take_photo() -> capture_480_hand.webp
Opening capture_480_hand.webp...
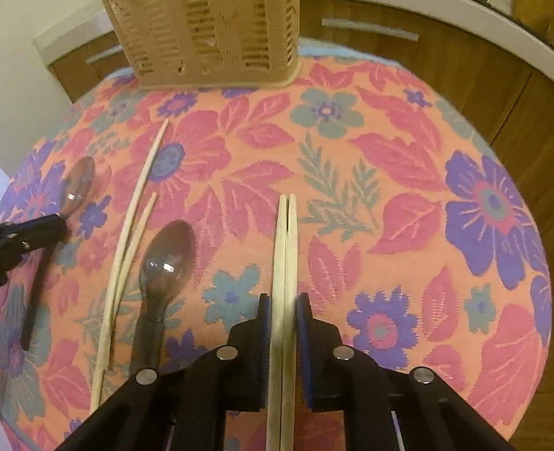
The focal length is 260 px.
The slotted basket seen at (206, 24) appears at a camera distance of 16.4 centimeters.
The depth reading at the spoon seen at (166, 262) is 14.0 centimeters.
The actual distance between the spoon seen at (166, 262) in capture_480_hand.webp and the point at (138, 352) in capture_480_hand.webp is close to 5.5 centimeters.
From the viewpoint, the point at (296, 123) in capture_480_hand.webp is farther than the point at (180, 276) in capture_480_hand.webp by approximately 5.4 centimeters.
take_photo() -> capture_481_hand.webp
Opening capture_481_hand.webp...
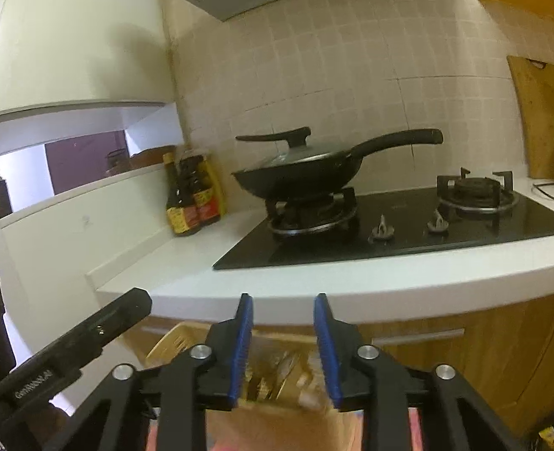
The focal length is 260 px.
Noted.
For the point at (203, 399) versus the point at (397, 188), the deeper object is the point at (397, 188).
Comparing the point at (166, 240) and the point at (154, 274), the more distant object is the point at (166, 240).
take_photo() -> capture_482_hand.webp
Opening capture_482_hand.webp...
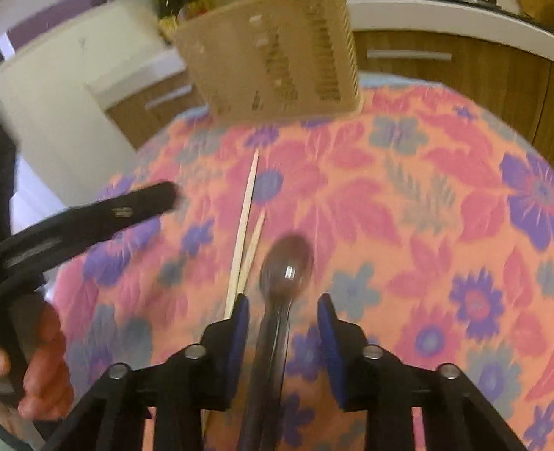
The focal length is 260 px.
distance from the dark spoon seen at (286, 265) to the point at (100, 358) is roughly 18.4 centimeters
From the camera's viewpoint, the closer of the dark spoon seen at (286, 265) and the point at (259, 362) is the point at (259, 362).
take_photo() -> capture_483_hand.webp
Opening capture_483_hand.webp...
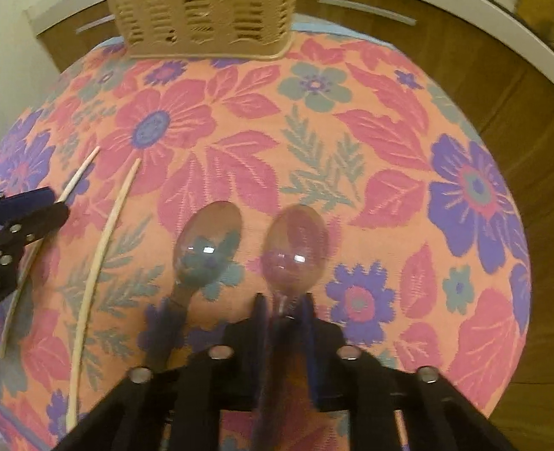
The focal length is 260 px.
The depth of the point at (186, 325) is 12.1 centimeters.
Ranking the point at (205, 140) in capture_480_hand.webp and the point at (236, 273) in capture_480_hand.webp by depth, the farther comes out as the point at (205, 140) in capture_480_hand.webp.
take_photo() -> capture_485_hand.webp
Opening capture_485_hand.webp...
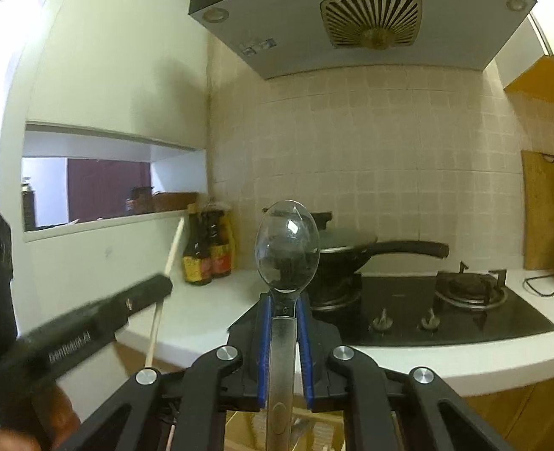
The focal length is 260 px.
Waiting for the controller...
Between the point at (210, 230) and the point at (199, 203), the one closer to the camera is the point at (210, 230).
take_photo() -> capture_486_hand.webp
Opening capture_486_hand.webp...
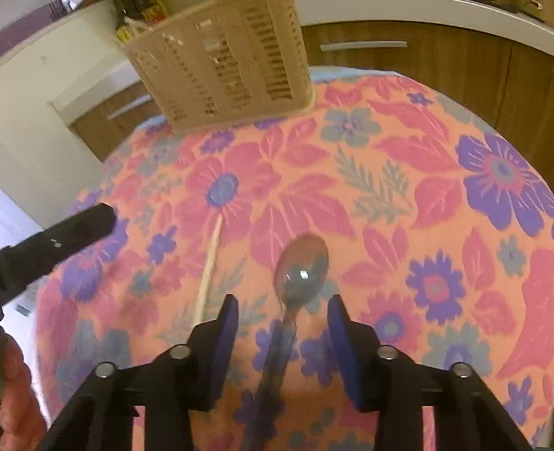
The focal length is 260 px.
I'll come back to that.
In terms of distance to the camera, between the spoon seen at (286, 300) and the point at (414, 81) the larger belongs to the point at (414, 81).
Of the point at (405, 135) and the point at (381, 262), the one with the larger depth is the point at (405, 135).
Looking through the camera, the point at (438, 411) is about 5.7 centimeters away.
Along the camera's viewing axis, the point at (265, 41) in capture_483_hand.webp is 18.8 centimeters out.
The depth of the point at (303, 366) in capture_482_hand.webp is 12.9 centimeters.
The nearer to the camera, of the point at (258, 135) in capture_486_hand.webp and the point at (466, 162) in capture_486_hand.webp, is the point at (466, 162) in capture_486_hand.webp.
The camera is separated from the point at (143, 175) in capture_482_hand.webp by 30.7 centimeters.
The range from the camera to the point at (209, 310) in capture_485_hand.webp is 62.5 centimeters.
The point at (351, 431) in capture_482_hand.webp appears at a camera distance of 9.9 centimeters.
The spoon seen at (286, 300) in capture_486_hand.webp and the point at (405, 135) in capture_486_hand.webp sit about 17.8 centimeters from each other.
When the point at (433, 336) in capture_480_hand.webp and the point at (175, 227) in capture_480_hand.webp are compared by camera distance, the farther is the point at (175, 227) in capture_480_hand.webp.
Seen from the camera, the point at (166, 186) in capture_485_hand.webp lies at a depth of 111.7 centimeters.
